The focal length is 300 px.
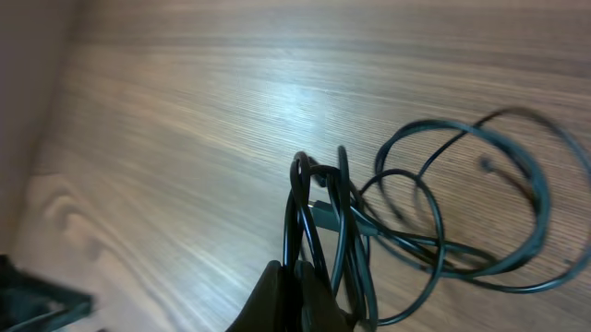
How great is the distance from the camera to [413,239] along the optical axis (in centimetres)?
27.3

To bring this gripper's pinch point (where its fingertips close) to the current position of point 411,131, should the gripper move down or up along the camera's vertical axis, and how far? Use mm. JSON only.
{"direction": "up", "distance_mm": 67}

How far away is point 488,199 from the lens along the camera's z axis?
9.79 inches

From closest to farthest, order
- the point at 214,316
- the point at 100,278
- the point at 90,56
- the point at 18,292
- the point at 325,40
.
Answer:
the point at 18,292, the point at 325,40, the point at 214,316, the point at 100,278, the point at 90,56

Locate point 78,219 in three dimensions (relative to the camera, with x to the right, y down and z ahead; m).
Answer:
(-0.401, 0.102, 0.555)

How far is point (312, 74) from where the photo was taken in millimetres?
344

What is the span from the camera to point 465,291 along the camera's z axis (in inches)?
9.81

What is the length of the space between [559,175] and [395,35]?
18.7 centimetres

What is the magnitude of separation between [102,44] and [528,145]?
2.277 ft

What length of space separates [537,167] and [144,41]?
0.570 meters

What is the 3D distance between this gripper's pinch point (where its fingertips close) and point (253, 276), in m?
0.279

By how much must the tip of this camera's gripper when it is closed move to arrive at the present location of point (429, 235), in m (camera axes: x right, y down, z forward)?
(0.123, 0.028, 0.172)

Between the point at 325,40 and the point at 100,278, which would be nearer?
the point at 325,40

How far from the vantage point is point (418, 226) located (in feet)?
0.893

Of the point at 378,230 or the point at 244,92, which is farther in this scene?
the point at 244,92

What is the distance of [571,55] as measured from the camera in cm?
23.2

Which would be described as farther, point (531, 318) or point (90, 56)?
point (90, 56)

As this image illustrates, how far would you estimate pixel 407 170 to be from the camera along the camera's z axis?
0.926ft

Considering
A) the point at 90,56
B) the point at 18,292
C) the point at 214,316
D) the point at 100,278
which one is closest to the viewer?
the point at 18,292

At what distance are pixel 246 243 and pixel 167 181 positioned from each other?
168mm

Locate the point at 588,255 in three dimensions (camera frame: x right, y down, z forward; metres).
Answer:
(0.214, 0.066, 0.216)

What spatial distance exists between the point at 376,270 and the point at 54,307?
0.273m

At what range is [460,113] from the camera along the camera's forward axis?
265mm

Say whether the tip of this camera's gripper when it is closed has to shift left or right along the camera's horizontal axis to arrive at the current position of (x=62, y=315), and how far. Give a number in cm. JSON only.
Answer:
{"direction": "left", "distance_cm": 17.8}

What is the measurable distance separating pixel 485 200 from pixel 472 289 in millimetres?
75

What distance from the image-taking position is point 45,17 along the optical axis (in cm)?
61.9

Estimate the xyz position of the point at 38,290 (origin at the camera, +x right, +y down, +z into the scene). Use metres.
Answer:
(-0.192, 0.095, 0.224)
